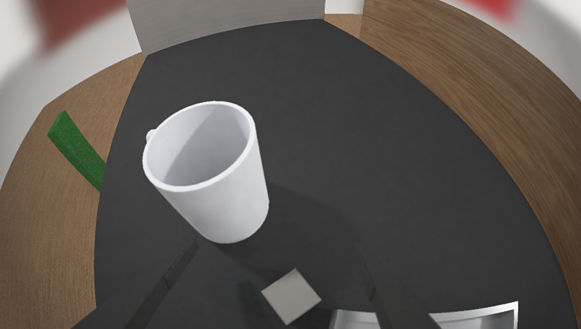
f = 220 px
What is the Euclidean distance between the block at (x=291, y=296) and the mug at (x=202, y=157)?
Looks like 13.3 centimeters.

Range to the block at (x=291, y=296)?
It's about 11.8 centimeters away.

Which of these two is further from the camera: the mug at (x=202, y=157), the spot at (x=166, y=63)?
I think the spot at (x=166, y=63).

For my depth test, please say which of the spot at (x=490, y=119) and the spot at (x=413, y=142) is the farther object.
The spot at (x=490, y=119), by depth.

